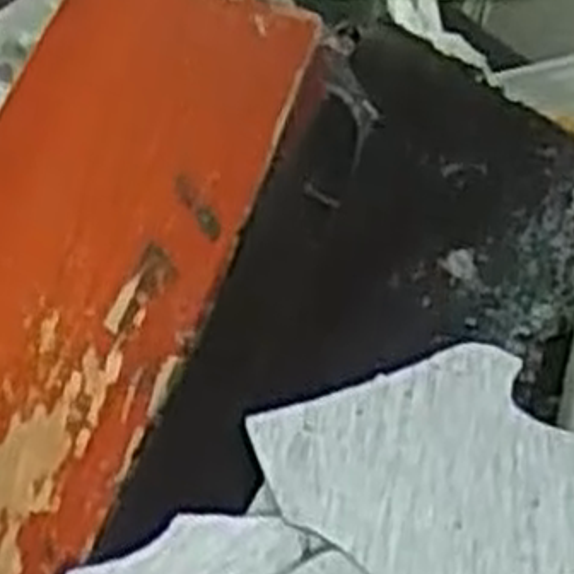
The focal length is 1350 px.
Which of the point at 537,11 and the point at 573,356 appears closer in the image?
the point at 573,356

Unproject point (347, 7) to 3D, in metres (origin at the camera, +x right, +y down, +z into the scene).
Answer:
(0.037, -0.165, 0.795)

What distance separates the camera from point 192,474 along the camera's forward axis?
0.471 meters

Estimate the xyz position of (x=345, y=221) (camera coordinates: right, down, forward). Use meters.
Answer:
(0.023, -0.026, 0.531)

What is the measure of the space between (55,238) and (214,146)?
76 mm

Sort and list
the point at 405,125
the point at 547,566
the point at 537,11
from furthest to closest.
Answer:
the point at 537,11, the point at 405,125, the point at 547,566

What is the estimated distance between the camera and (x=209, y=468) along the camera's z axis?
473mm

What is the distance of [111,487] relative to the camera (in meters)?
0.456

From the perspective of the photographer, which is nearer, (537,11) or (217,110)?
(217,110)

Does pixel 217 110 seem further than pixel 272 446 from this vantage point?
Yes

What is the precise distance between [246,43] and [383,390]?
0.536ft

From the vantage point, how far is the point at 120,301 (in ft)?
1.638

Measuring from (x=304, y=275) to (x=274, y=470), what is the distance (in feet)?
0.256

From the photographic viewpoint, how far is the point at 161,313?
1.636 ft

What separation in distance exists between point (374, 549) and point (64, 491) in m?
0.104

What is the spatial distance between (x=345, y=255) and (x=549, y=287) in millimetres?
86

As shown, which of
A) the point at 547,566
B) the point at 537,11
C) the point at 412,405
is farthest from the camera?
the point at 537,11

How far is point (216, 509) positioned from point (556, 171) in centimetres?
21.1

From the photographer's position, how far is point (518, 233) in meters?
0.561

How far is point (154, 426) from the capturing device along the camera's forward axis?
0.479 meters

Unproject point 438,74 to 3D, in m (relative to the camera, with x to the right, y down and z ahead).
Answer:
(0.063, -0.088, 0.562)

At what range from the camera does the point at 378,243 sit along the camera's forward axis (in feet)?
1.761

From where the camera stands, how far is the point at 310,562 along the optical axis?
46.3 cm
